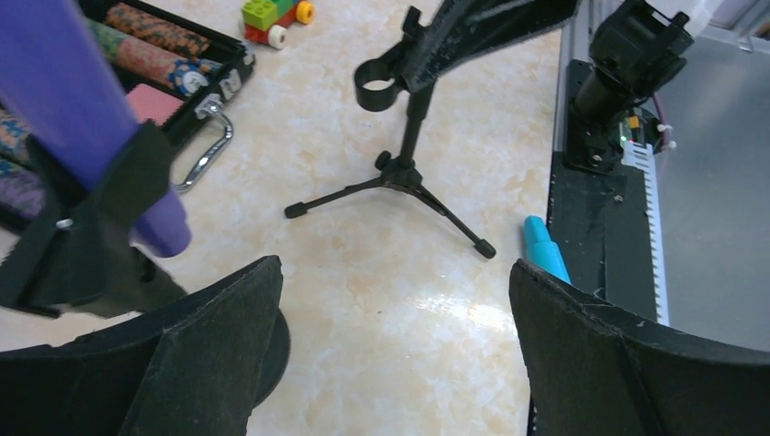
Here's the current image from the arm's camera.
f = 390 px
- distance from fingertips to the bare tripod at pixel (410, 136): 222 mm
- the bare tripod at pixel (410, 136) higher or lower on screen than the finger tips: higher
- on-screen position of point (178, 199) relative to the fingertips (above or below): above
